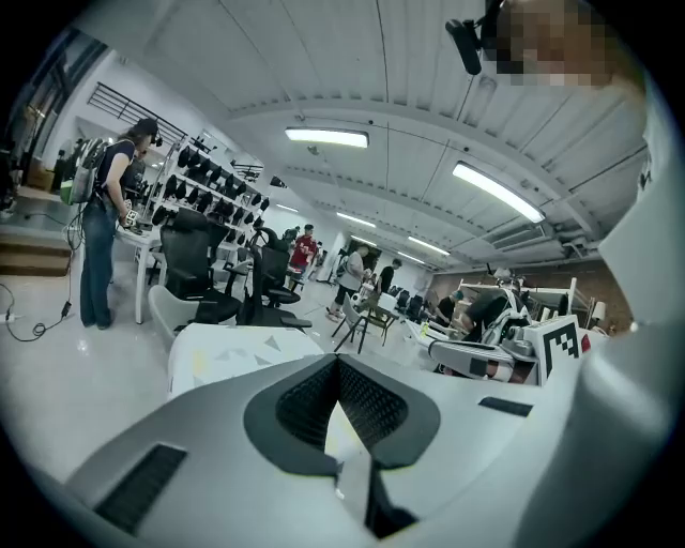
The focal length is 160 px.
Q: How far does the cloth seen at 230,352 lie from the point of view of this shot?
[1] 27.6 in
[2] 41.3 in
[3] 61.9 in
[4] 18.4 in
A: [4]
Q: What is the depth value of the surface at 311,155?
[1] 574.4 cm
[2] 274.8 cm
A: [2]
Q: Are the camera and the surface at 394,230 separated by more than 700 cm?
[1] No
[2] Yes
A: [1]
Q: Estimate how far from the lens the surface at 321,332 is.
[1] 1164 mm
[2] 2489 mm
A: [2]
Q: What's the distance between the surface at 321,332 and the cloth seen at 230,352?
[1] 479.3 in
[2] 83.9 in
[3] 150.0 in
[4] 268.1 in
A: [2]
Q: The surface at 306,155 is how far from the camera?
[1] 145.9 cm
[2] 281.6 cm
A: [2]
